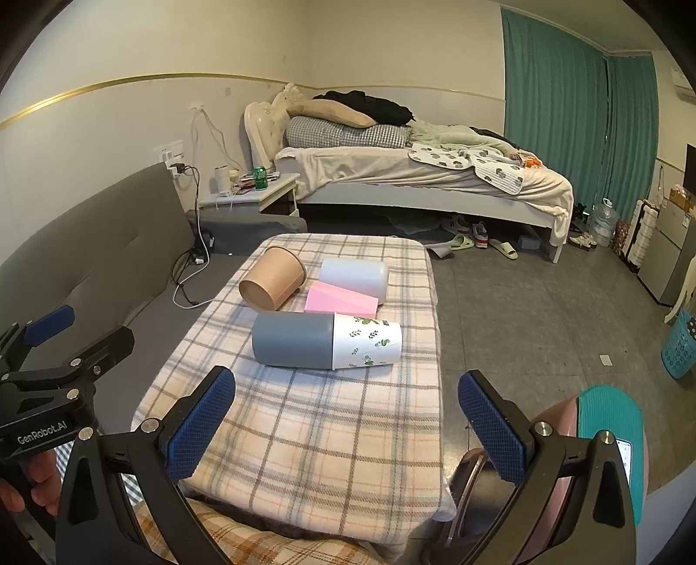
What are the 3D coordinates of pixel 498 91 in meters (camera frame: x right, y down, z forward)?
(1.639, -2.184, 1.956)

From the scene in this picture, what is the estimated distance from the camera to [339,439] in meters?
0.26

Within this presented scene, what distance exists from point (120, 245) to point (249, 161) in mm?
1161

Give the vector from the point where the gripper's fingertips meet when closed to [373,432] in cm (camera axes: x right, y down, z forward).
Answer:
(2.7, 11.8, 13.5)

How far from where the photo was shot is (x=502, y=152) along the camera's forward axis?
1.48 metres

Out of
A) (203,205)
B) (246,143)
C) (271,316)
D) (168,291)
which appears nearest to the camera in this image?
(271,316)

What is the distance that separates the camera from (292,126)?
5.302ft

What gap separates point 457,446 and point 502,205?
135.1 centimetres

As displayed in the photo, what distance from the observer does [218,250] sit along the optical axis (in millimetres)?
1046

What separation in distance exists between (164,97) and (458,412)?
69.60 inches

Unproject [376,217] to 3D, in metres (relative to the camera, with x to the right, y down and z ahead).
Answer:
(0.219, -0.565, 1.996)

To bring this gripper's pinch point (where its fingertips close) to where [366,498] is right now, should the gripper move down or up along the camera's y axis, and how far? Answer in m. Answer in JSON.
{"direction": "down", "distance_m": 0.164}

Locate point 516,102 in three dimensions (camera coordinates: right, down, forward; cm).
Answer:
(188.2, -211.0, 197.7)

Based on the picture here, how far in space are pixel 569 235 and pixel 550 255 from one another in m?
0.66

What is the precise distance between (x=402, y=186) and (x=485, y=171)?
0.51 meters

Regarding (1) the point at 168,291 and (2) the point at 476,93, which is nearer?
(1) the point at 168,291

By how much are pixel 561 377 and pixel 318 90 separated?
3291 mm

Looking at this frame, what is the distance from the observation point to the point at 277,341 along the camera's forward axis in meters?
0.30

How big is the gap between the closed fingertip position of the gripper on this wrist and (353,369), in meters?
0.22

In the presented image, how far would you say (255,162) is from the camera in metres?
1.59

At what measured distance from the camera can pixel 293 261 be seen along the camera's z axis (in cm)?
43.1

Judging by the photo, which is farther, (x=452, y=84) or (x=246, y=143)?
(x=452, y=84)

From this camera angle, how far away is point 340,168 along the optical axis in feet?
4.97

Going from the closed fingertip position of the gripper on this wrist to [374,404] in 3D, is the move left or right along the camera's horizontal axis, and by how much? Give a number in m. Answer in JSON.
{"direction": "right", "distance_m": 0.030}

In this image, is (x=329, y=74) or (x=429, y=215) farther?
(x=329, y=74)

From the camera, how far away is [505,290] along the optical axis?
1.26 metres

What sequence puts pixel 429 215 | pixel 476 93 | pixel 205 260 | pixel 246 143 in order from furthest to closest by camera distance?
pixel 476 93 → pixel 429 215 → pixel 246 143 → pixel 205 260
